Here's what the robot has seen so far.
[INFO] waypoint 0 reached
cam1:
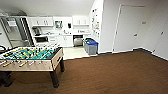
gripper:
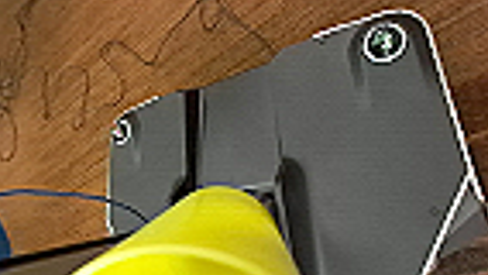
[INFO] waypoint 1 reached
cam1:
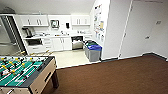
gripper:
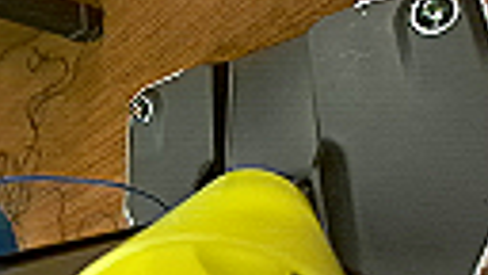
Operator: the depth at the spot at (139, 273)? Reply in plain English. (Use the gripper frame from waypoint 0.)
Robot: 12.8 centimeters.
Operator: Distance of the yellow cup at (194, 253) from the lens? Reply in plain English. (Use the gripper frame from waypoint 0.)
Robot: The yellow cup at (194, 253) sits about 8.9 centimeters away.
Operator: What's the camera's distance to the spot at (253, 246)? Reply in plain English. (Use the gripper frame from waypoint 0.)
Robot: Roughly 10.6 centimeters from the viewpoint.
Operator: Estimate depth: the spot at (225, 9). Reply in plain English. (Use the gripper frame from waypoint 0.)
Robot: It's roughly 86.3 centimeters from the lens.
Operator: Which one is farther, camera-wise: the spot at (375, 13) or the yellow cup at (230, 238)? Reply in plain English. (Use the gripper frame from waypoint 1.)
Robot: The spot at (375, 13), by depth.
